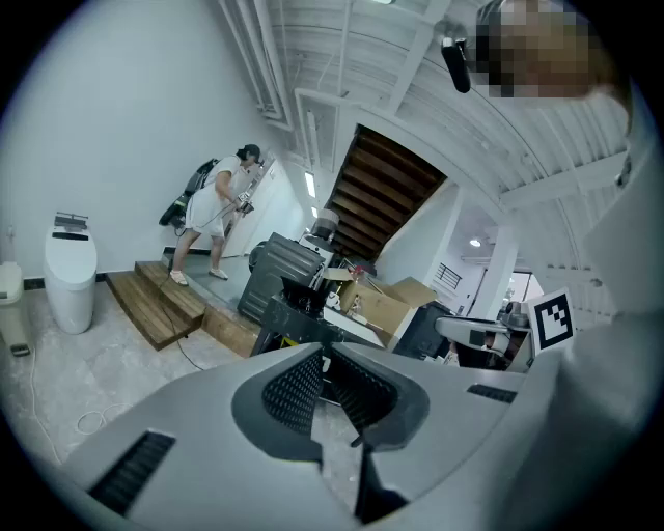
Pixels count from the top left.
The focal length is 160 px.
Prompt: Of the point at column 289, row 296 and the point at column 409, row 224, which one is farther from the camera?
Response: Between the point at column 289, row 296 and the point at column 409, row 224, the one that lies farther from the camera is the point at column 409, row 224.

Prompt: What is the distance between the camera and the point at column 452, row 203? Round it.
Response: Looking through the camera, the point at column 452, row 203 is about 1.5 metres away.

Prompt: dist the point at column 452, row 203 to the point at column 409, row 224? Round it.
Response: Measured in 3D, the distance from the point at column 452, row 203 to the point at column 409, row 224 is 0.9 metres.

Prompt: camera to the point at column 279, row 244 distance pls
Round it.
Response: The depth of the point at column 279, row 244 is 1.3 metres.

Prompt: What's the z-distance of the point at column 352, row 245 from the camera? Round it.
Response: The camera's distance to the point at column 352, row 245 comes out to 3.2 metres.

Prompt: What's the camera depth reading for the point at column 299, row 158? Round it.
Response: Seen from the camera, the point at column 299, row 158 lies at a depth of 2.7 metres.

